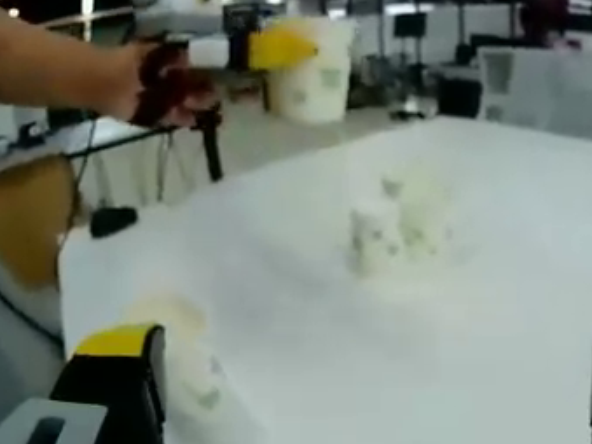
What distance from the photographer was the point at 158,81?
30.0 cm

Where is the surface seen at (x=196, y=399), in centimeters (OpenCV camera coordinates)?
(-7.6, 12.8, 24.0)

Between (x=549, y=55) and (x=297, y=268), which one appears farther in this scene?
(x=549, y=55)

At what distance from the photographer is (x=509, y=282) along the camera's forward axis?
1.175 ft

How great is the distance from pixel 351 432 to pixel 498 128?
3.442 ft

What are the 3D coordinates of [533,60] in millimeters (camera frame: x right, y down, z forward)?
(724, -493, 894)

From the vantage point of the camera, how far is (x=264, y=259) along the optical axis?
0.479 meters

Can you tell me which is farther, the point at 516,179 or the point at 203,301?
the point at 516,179

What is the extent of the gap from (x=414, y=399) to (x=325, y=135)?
4.297 m

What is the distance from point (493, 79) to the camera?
1887 millimetres

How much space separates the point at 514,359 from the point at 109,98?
0.429 metres

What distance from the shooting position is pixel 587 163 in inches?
25.11

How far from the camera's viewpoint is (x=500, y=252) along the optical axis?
0.413 meters

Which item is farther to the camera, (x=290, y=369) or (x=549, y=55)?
(x=549, y=55)

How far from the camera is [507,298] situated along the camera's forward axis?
336 mm

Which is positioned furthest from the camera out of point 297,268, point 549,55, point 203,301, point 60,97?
point 549,55

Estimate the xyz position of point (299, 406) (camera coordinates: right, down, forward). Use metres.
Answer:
(-0.004, 0.147, 0.270)

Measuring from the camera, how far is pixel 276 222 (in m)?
0.577

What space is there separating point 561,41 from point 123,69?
308.2 cm

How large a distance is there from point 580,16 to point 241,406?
3.216m

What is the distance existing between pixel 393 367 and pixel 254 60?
10.54 inches

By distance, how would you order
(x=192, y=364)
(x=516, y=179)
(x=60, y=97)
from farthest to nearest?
(x=516, y=179)
(x=60, y=97)
(x=192, y=364)

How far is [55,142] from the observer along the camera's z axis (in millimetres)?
1723
